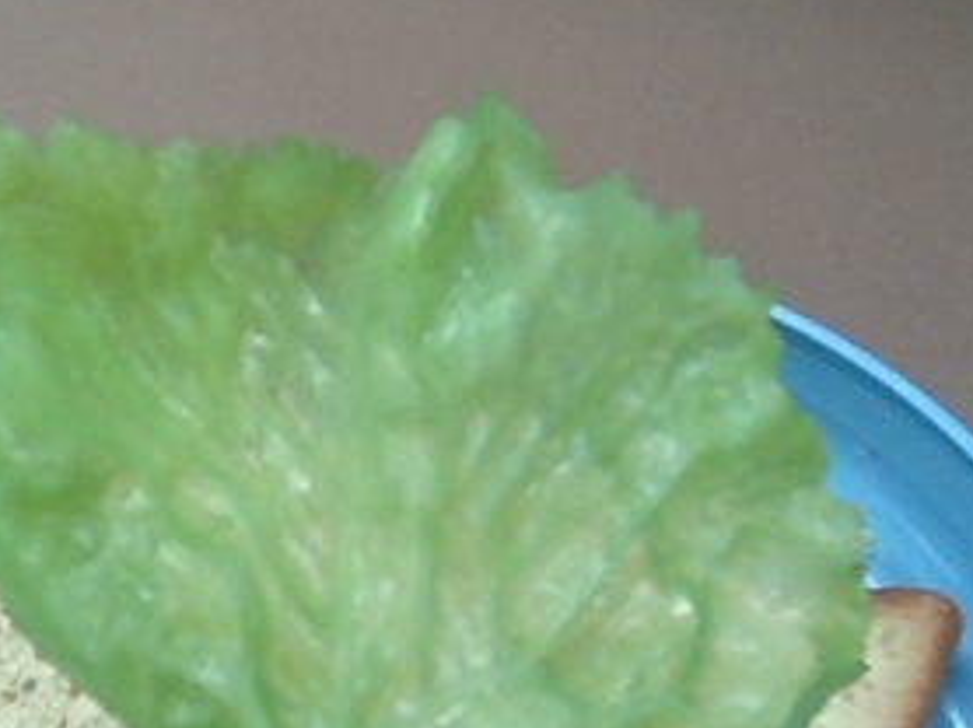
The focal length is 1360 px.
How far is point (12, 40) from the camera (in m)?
0.313
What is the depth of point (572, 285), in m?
0.139
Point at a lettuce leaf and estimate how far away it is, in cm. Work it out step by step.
Pixel: (404, 484)
Edge pixels: (82, 685), (770, 318)
Size in pixels = sqrt((770 - 82)**2 + (685 - 318)**2) = 780 px
True size ~ 8.0 cm
Depth = focal length * true size / size in pixels = 1360 * 8.0 / 780 = 13.9 cm
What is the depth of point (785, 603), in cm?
14.5
